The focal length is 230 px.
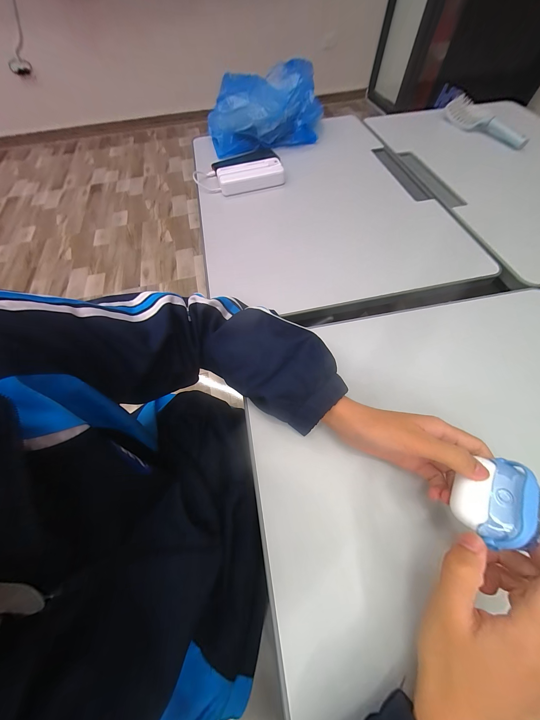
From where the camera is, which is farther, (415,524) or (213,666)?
(213,666)

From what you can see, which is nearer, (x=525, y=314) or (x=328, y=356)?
(x=328, y=356)

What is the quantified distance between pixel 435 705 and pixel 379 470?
150mm

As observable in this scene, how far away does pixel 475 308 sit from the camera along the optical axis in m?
0.359

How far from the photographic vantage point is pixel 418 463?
0.774 ft

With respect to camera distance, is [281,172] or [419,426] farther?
[281,172]

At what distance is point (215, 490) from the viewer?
341 millimetres

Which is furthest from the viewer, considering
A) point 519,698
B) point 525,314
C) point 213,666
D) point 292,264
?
point 292,264

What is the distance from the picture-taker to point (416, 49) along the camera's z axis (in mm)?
1507

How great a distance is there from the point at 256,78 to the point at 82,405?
30.44 inches

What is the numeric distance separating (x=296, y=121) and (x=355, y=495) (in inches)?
31.22

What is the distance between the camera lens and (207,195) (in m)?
0.539

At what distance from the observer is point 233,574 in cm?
29.9

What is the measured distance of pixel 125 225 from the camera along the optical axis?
1.430 meters

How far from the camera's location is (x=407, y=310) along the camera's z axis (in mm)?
362

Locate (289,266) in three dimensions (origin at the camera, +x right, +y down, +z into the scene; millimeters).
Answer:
(62, -305, 757)

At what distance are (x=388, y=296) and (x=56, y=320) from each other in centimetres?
41.8

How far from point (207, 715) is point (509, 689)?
1.132ft

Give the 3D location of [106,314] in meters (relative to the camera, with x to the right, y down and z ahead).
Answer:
(-0.153, -0.042, 0.217)

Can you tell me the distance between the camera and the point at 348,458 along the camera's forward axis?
270mm

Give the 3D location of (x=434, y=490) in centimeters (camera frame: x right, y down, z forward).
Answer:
(15.5, 12.3, 21.9)

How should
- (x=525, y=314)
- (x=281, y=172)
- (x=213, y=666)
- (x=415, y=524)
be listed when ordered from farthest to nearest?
(x=281, y=172)
(x=525, y=314)
(x=213, y=666)
(x=415, y=524)

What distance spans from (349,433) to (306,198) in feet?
1.873
